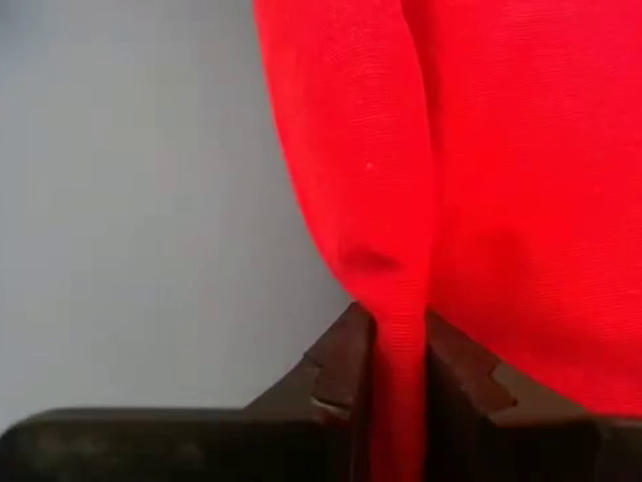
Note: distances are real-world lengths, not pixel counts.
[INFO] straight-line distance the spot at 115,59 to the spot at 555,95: 5.4 inches
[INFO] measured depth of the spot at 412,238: 4.0 inches
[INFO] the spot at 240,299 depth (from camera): 5.2 inches
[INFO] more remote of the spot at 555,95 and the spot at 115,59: the spot at 115,59
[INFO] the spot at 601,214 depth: 4.0 inches
